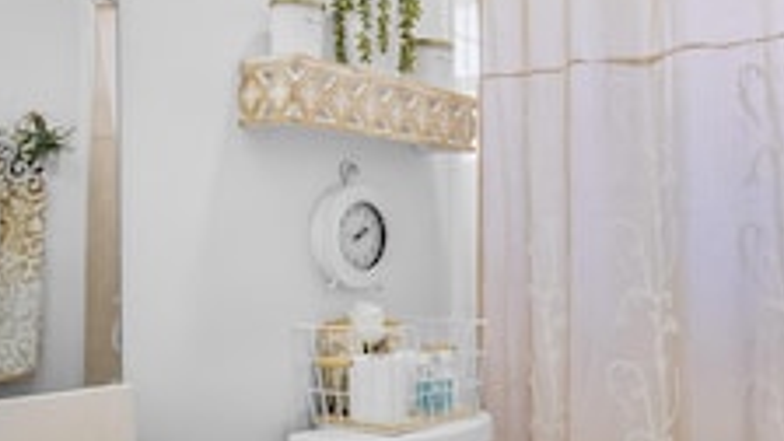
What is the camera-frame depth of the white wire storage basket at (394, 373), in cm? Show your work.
Opposite edges: (306, 373), (480, 373)
Real span parallel to the image plane ≈ 31.9 cm
Span in the image = 480 − 306 = 174 px
Focal length ≈ 890 px
Depth = focal length × real span ÷ span in the image = 890 × 31.9 ÷ 174 = 163.2 cm
